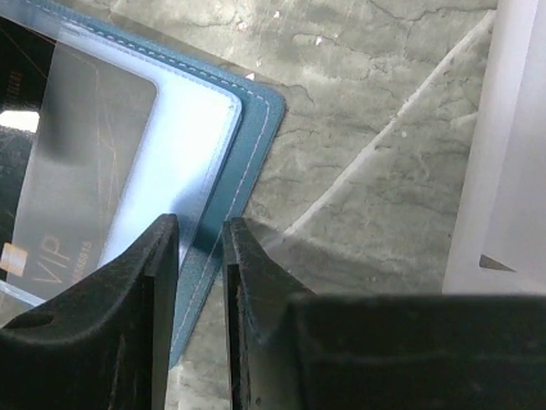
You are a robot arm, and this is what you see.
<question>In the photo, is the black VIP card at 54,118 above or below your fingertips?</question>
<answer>Above.</answer>
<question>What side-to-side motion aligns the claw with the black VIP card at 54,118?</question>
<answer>Left: 46 millimetres.</answer>
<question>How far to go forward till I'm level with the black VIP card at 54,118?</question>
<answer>Around 23 millimetres.</answer>
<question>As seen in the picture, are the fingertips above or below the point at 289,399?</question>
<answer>Above.</answer>
